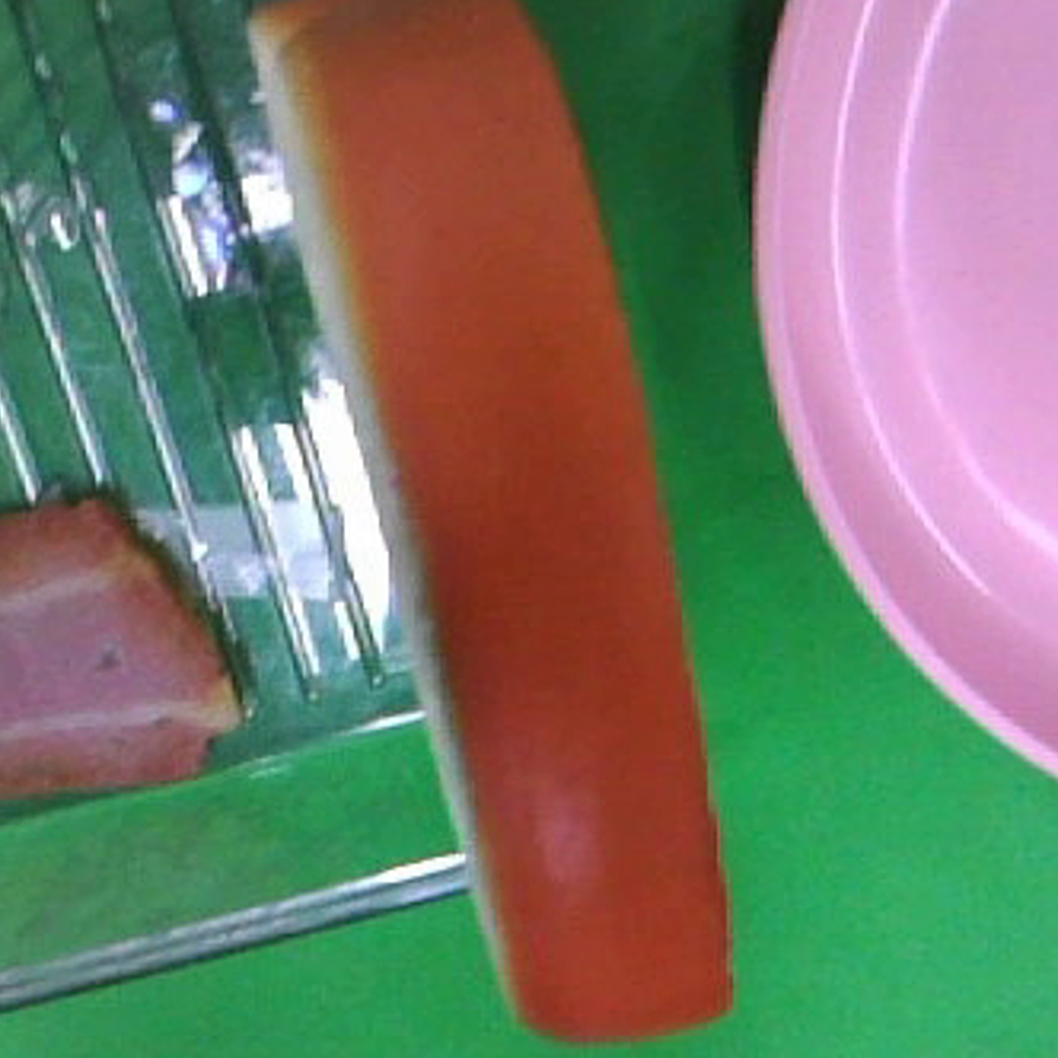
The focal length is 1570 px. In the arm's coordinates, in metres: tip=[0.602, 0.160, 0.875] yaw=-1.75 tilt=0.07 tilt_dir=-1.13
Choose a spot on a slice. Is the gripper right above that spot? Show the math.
Slice: pixel (447, 211)
Spot straight below the gripper: (592, 899)
Offset right in the picture ≈ -0.011 m
Offset up in the picture ≈ 0.054 m
Picture right, in the arm's axes = (cos(yaw), sin(yaw)) = (cos(-1.75), sin(-1.75)) = (-0.178, -0.984)
Picture up, in the arm's axes = (-sin(yaw), cos(yaw)) = (0.984, -0.178)
Move = offset right × picture right + offset up × picture up = -0.011 × (-0.178, -0.984) + 0.054 × (0.984, -0.178) = (0.055, 0.001) m
Goal = tip + move = (0.602, 0.160) + (0.055, 0.001) = (0.657, 0.161) m
Distance to move = √(0.055² + 0.001²) = 0.055 m
Lined up (within 0.02 m)? 0.055 ≥ 0.02, so no
